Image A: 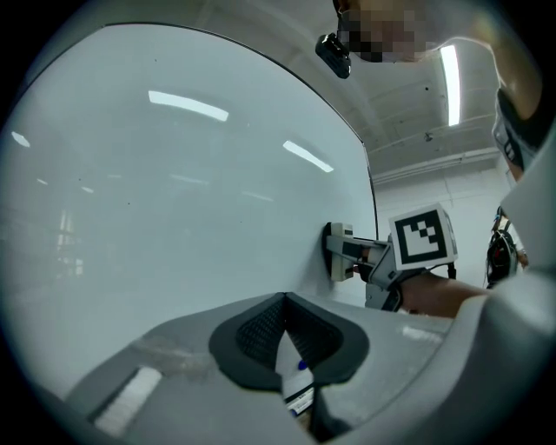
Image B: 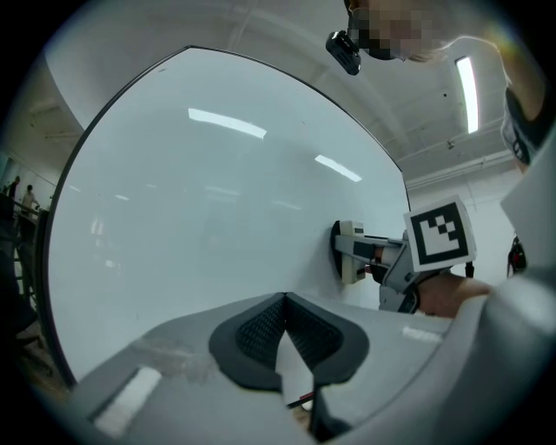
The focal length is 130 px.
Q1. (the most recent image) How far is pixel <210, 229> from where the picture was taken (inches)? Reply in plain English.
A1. Looks like 6.2 inches.

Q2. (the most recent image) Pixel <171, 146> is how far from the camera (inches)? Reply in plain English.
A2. It's roughly 5.6 inches from the lens.

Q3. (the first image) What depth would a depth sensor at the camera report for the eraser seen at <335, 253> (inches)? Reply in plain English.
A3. About 8.6 inches.

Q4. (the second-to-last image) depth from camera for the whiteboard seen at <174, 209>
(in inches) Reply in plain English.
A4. Roughly 4.5 inches.

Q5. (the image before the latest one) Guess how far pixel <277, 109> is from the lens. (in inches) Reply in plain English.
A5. I'd estimate 8.0 inches.

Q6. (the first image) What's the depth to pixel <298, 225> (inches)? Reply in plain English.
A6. It's roughly 8.2 inches from the lens.

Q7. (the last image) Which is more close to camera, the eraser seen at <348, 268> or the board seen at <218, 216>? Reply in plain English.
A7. The board, by the look of it.

